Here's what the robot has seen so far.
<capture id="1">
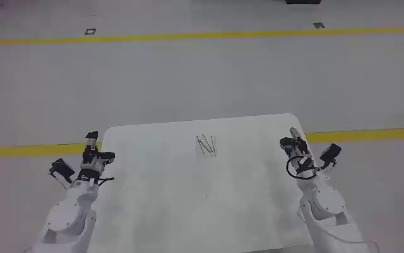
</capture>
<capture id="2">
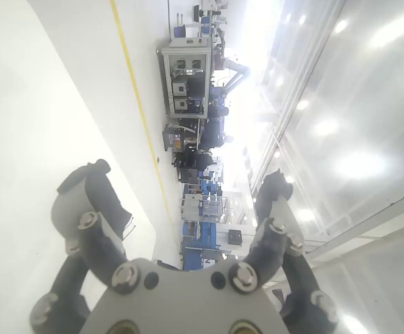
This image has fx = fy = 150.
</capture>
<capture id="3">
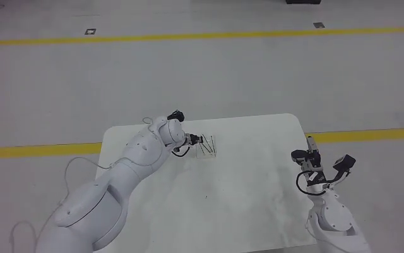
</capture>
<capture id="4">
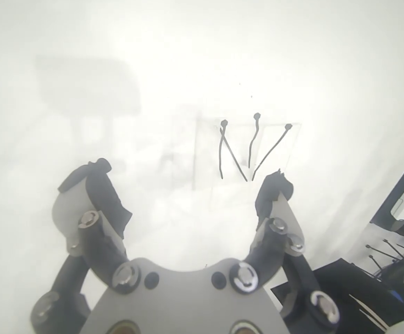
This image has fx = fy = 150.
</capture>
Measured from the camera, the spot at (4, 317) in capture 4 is 170 millimeters away.
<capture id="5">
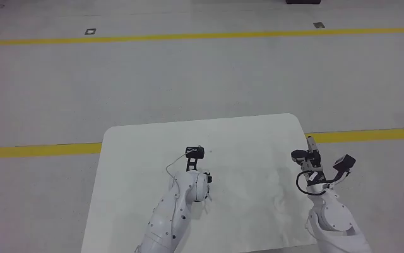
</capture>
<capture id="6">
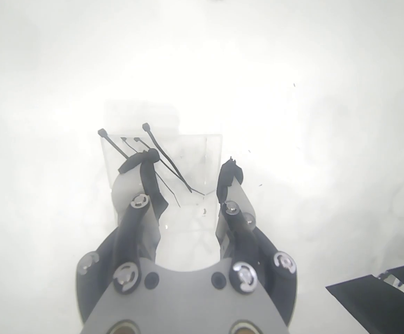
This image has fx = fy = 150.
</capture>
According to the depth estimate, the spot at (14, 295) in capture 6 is 174 millimeters from the camera.
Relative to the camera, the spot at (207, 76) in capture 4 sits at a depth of 151 millimeters.
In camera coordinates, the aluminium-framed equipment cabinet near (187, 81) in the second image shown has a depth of 3129 millimeters.
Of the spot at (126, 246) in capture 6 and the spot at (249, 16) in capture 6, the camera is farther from the spot at (249, 16) in capture 6.
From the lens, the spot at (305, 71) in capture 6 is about 167 millimeters away.
